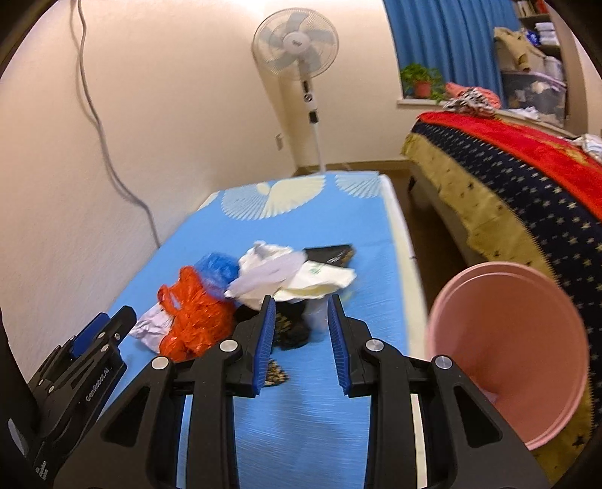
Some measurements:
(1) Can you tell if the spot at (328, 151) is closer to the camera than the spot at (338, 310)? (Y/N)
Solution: N.
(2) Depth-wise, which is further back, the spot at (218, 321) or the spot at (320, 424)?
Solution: The spot at (218, 321).
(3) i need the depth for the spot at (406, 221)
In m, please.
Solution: 0.991 m.
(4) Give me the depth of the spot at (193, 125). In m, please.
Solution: 0.533 m.
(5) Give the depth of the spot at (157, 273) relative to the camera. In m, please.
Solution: 0.357 m.
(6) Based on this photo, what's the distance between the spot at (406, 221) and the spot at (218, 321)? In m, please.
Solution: 0.982 m.
